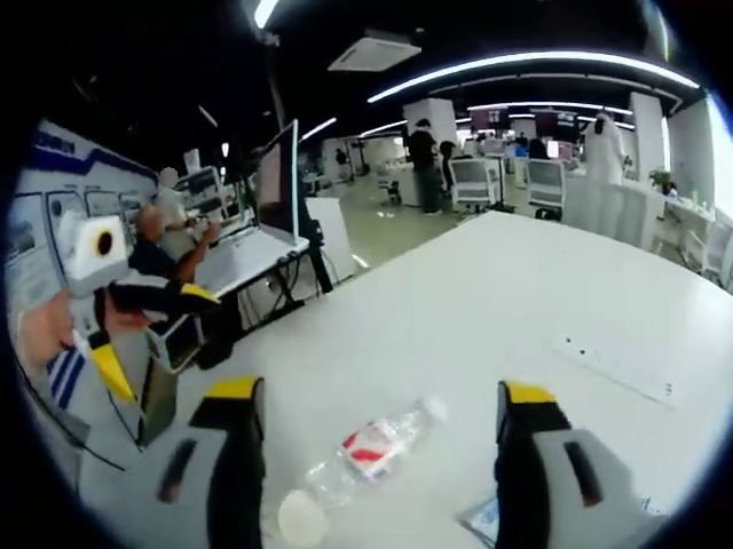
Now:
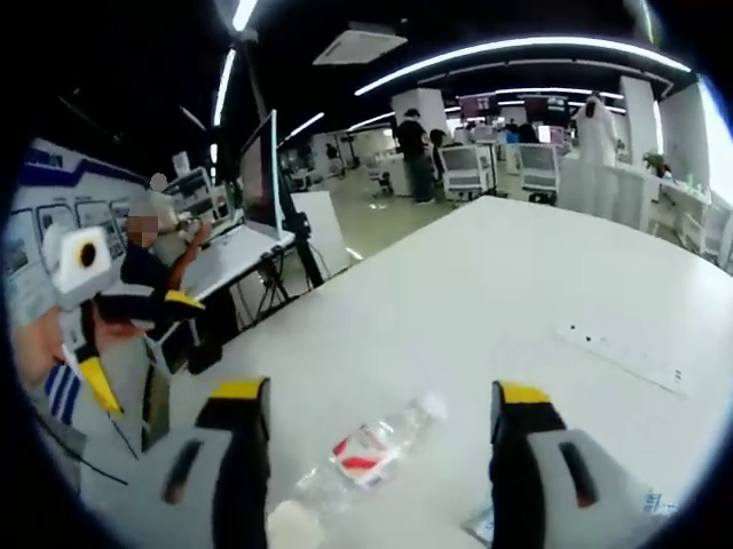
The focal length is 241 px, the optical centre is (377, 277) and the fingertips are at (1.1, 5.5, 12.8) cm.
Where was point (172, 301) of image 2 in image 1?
[188, 294]
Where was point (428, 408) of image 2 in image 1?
[432, 410]
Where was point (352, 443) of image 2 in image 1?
[360, 437]
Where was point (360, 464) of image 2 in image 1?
[367, 457]
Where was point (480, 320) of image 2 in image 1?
[482, 332]
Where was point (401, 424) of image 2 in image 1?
[406, 422]
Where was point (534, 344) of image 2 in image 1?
[532, 356]
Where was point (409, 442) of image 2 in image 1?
[412, 439]
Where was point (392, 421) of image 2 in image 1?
[396, 420]
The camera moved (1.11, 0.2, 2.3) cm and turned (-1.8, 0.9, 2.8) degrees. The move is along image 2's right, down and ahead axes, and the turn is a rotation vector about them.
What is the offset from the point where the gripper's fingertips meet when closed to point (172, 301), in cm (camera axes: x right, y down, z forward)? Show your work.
In image 1: (188, 294)
Lens distortion: too large to triangulate
Depth by eye ≈ 16.8 cm
Right of the camera ≈ -19.8 cm
Down from the camera ≈ 2.3 cm
From the fingertips = (right, down, depth) - fingertips = (-19.8, 2.3, 16.8) - (1.1, 5.5, 12.8) = (-20.9, -3.2, 4.0) cm
Between the fingers? no
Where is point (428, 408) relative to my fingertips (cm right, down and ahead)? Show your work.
In image 1: (432, 410)
Lens distortion: too large to triangulate
Depth by eye ≈ 20.6 cm
Right of the camera ≈ 5.0 cm
Down from the camera ≈ 12.9 cm
From the fingertips = (right, down, depth) - fingertips = (5.0, 12.9, 20.6) - (1.1, 5.5, 12.8) = (3.9, 7.4, 7.8) cm
Between the fingers? no
